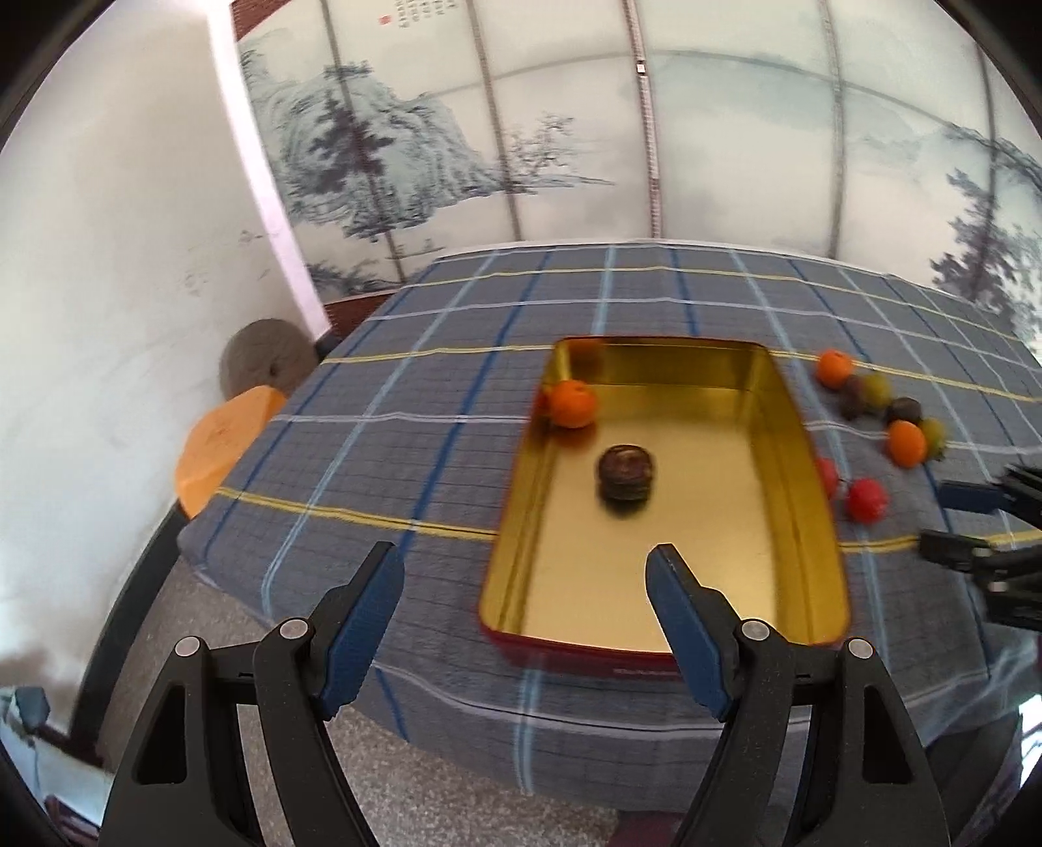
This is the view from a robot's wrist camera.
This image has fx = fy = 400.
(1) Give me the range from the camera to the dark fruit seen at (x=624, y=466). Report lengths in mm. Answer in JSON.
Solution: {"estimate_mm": 238}
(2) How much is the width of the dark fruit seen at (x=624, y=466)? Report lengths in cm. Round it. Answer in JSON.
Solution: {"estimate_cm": 4}
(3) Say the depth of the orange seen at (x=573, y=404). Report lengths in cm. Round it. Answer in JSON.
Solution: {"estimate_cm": 28}
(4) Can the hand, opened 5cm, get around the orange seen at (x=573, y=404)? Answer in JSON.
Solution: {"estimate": true}
